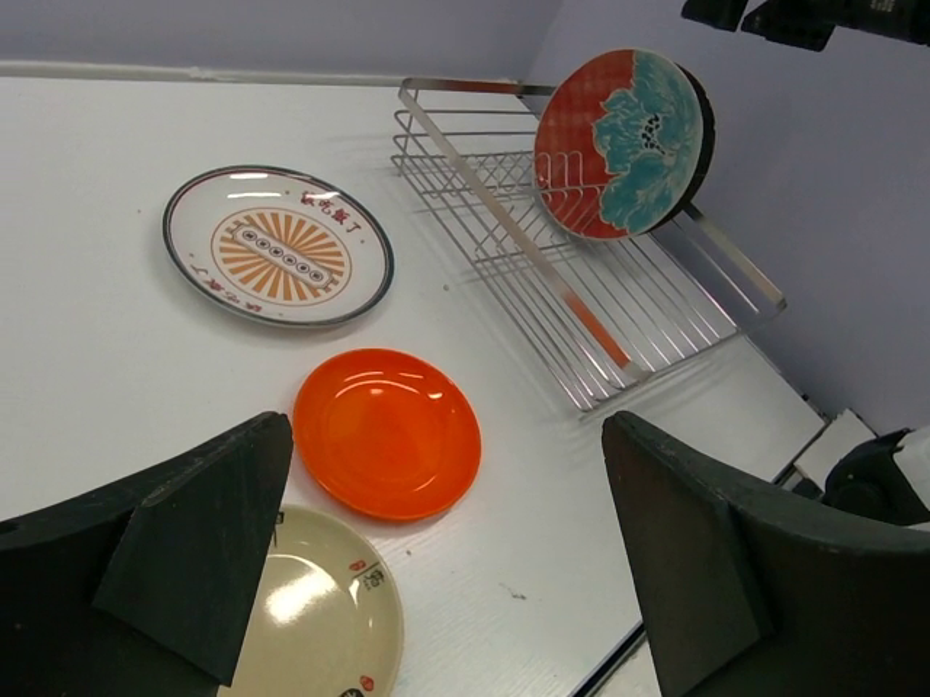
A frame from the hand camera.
Vertical direction in the photo, the cream plate seen at [324, 638] to the orange-red plate seen at [385, 429]: up.
To bring the cream plate seen at [324, 638] to the horizontal middle of the image, push it to the right.
the white sunburst plate seen at [272, 243] is the destination; in depth from the camera, the cream plate seen at [324, 638] goes farther
Increasing the gripper's distance from the white sunburst plate seen at [272, 243] requires a lateral move to the right.
